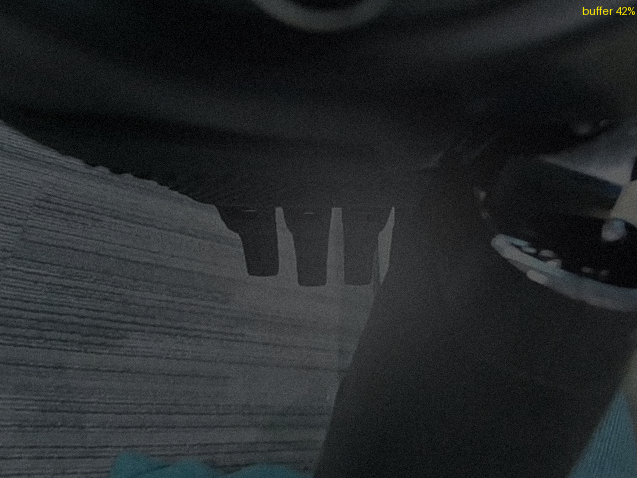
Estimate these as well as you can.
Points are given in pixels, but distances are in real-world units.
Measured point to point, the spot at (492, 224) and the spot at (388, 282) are 2.7 centimetres apart.
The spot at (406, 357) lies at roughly 7.2 centimetres from the camera.
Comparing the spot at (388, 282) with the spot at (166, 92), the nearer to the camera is the spot at (166, 92).
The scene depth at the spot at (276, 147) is 6.0 centimetres.
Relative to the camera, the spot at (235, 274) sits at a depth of 59.4 centimetres.
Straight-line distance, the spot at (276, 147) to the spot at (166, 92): 1.6 centimetres.
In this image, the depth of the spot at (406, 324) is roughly 7.2 centimetres.
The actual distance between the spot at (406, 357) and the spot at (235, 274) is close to 54.2 centimetres.
